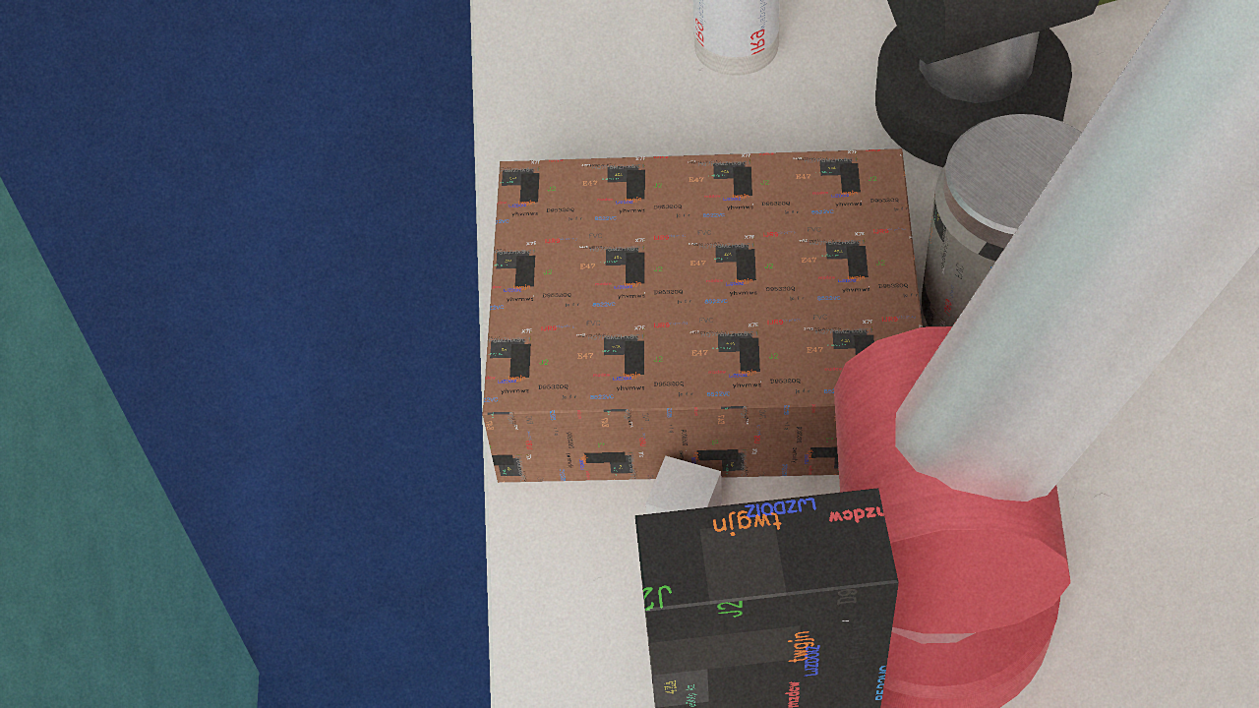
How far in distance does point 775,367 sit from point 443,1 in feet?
5.674

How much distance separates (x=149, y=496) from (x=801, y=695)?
967 mm

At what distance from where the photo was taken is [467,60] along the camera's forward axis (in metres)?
2.375

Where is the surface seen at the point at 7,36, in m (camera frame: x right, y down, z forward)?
(-0.872, -0.445, 2.453)

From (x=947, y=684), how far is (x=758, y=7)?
412mm

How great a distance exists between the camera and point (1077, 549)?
82.8 cm

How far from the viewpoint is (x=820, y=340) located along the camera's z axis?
32.70 inches

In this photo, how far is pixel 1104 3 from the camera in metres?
1.039

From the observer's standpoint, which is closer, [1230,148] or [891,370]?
[1230,148]

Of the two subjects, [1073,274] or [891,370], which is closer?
[1073,274]

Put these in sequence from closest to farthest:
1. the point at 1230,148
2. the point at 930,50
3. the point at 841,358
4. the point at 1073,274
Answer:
the point at 1230,148 < the point at 1073,274 < the point at 841,358 < the point at 930,50

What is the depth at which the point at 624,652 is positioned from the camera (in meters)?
0.810

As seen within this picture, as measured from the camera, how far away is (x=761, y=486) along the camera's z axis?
2.815 feet

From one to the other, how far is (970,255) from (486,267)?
10.54 inches

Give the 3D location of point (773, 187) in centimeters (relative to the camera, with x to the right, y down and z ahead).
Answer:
(7.3, -8.5, 88.8)

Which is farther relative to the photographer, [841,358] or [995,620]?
[841,358]

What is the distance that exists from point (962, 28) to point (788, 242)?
0.141m

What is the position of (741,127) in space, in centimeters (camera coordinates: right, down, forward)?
(6.4, -12.9, 99.8)

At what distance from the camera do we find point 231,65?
2.395 meters

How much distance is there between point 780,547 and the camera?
0.610 metres

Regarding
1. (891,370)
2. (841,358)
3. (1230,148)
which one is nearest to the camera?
(1230,148)

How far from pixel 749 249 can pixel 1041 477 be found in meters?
0.251

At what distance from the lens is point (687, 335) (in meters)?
0.837
